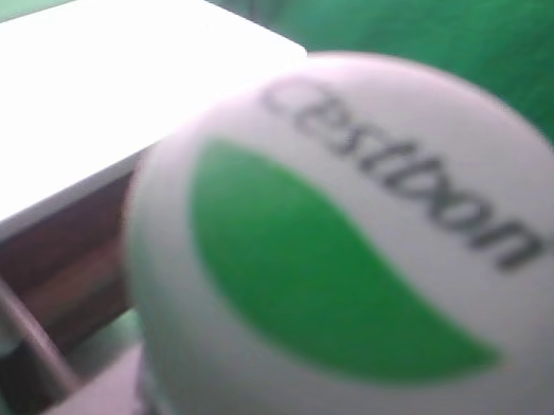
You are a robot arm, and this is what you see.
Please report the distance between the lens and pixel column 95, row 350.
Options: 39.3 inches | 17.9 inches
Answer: 17.9 inches
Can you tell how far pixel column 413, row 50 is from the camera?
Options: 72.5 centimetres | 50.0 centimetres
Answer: 72.5 centimetres
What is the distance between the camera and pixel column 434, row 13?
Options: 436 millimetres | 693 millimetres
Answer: 693 millimetres
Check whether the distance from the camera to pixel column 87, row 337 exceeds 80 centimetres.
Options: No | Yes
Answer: No
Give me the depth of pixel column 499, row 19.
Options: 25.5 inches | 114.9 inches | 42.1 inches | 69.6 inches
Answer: 25.5 inches
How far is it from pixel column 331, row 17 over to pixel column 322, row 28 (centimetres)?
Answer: 2.3 centimetres
